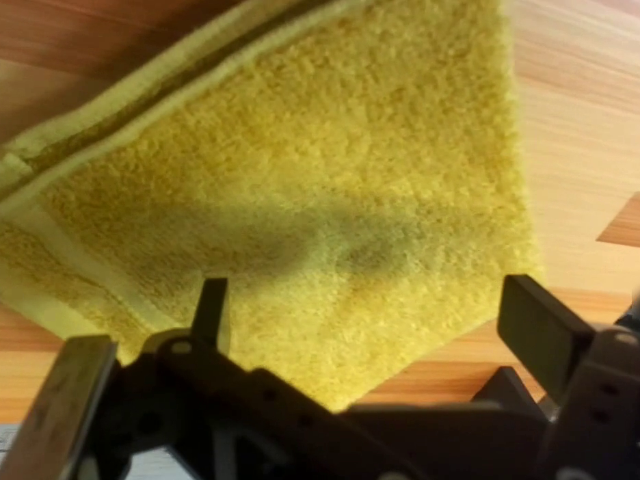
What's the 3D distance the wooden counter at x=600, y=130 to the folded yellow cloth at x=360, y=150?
The distance is about 10.3 centimetres.
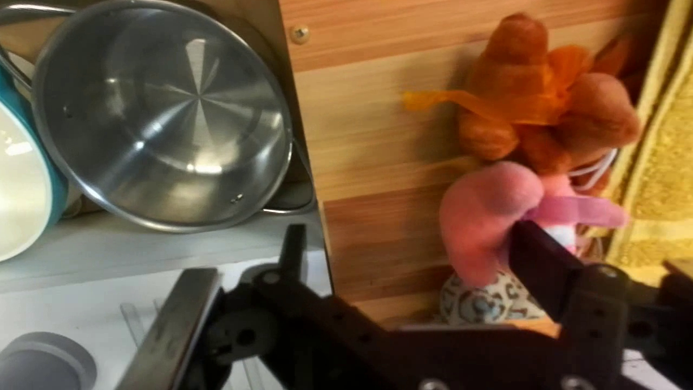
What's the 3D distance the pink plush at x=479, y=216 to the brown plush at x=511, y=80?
The distance is about 4.9 centimetres.
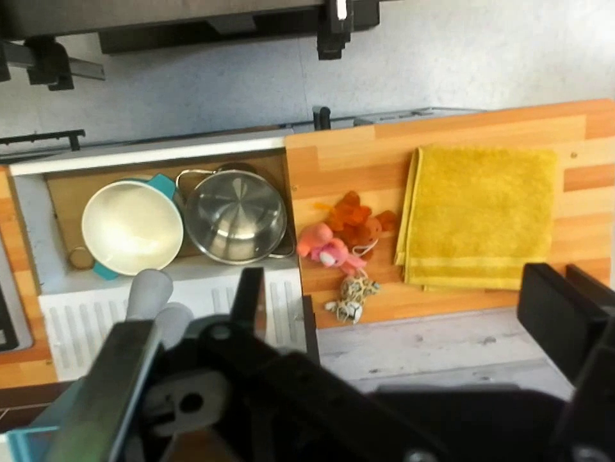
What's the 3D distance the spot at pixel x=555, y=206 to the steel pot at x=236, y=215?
The distance is about 40.4 centimetres.
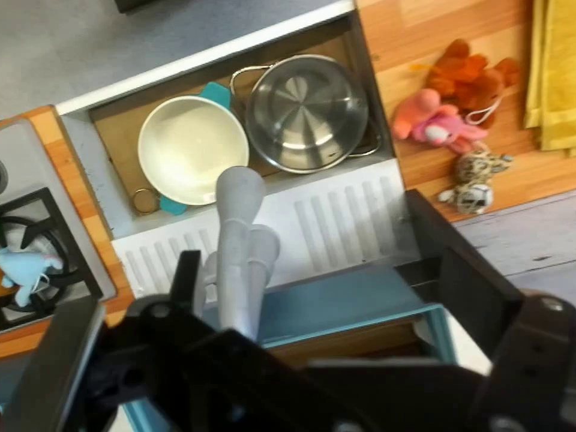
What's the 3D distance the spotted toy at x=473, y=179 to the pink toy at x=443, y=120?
The distance is about 6.3 centimetres.
